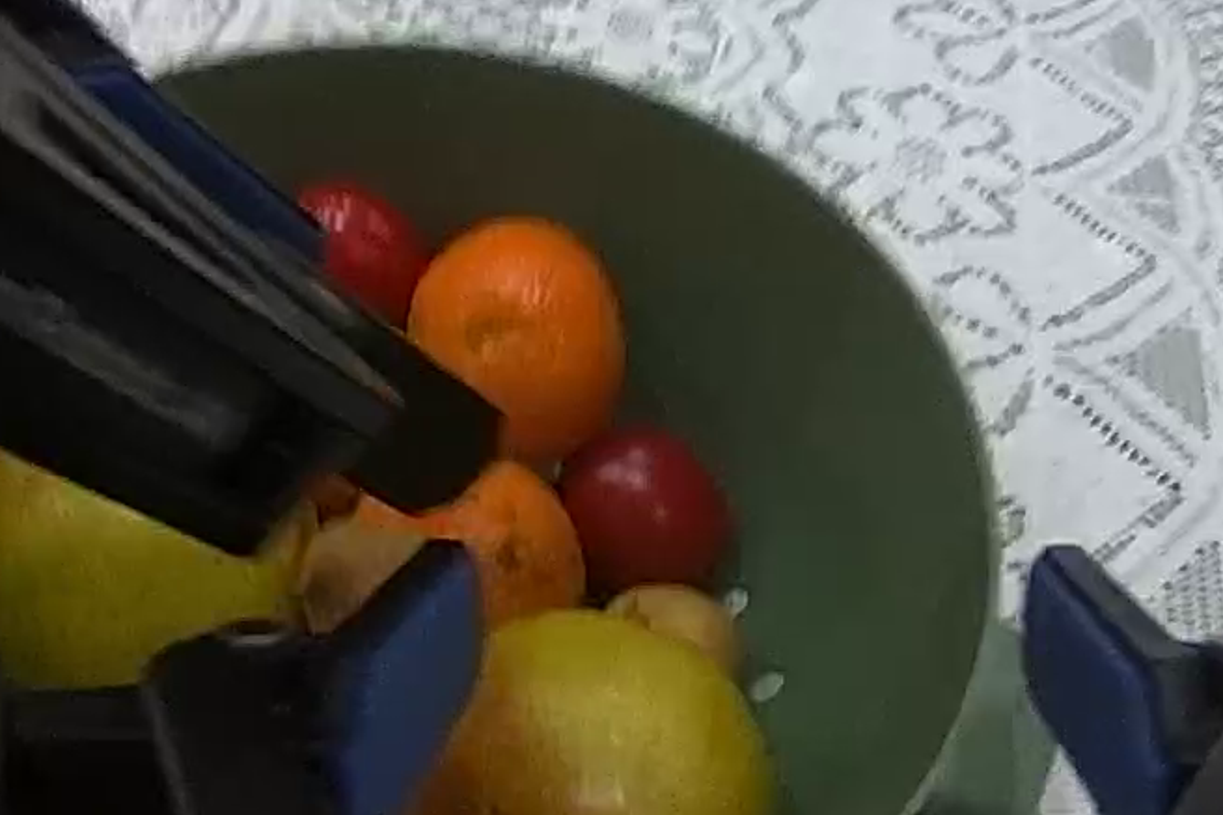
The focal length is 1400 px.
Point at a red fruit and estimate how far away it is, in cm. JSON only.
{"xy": [647, 511], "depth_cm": 25.9}
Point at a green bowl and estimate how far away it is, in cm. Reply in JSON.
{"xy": [772, 334], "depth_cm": 26.2}
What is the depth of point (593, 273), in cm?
26.2
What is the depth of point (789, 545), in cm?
26.1
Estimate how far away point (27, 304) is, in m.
0.09
